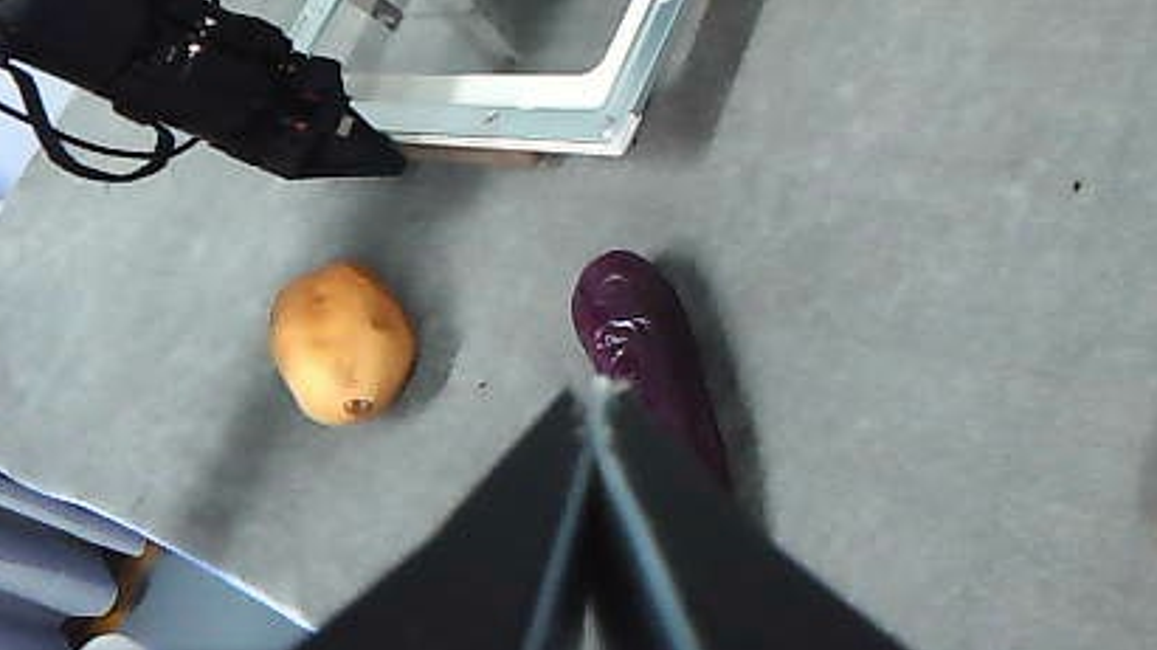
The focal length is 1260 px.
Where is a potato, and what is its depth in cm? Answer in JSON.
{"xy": [344, 339], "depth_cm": 59.1}
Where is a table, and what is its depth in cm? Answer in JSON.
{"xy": [1009, 153], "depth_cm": 49.9}
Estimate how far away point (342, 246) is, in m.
0.702
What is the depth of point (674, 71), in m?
0.625
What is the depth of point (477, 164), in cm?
67.5
